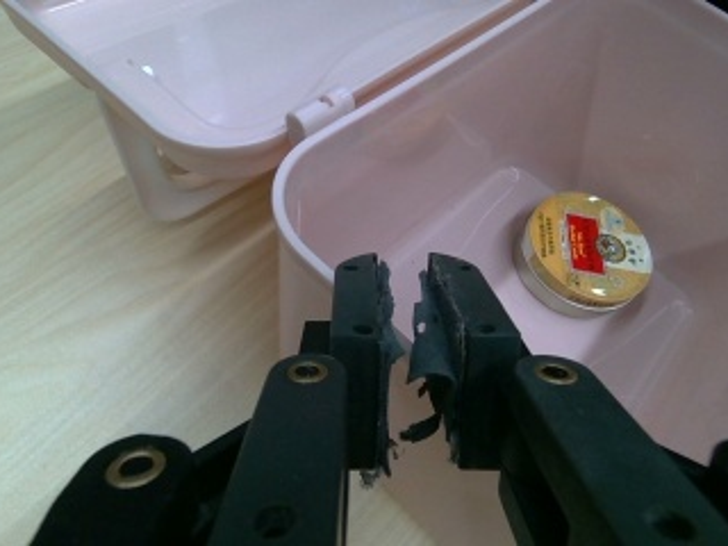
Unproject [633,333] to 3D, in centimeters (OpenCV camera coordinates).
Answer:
(14.8, 3.3, 27.1)

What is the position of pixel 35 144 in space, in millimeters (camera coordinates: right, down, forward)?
(-183, -72, 272)

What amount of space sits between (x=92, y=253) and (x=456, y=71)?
0.633ft

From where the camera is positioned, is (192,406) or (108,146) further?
(108,146)

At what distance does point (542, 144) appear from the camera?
295 mm

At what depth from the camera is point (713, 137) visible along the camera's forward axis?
23.3cm

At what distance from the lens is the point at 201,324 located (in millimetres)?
236

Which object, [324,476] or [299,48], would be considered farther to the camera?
[299,48]

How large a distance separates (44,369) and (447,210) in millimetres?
218

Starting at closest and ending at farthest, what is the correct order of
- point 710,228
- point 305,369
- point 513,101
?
point 305,369, point 513,101, point 710,228

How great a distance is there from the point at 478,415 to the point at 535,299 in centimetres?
20.7

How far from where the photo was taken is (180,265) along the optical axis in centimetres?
25.0

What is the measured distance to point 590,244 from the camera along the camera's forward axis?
265mm

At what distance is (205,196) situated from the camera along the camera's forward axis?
0.248 metres

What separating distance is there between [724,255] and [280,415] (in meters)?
0.282

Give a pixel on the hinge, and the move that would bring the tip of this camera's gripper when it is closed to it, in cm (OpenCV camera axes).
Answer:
[319,110], offset (-2.2, -5.3, 2.5)

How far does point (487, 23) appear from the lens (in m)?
0.199

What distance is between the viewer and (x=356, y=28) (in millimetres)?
218
